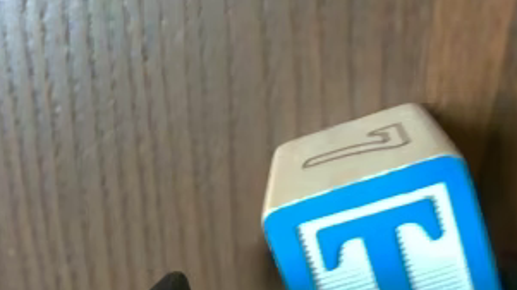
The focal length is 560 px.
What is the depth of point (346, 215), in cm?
8.0
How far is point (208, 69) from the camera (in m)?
0.107
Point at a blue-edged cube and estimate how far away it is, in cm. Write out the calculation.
Location: (373, 218)
Edge pixels: (280, 270), (478, 207)
Size in pixels = sqrt((478 - 280)^2 + (270 - 207)^2) = 208 px
Actual size: about 3.0 cm
Depth = focal length * actual size / size in pixels = 560 * 3.0 / 208 = 8.1 cm
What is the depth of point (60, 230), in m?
0.113
